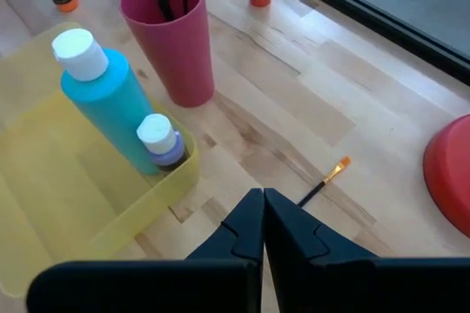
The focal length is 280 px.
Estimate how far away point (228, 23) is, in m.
0.413
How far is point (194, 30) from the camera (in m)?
0.253
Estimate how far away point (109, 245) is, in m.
0.251
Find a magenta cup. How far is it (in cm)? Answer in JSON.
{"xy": [174, 40], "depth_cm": 25.0}
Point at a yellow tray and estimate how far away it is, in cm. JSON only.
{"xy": [62, 203], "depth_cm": 30.4}
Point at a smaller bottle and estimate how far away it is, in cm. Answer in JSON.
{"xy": [160, 137], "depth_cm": 21.7}
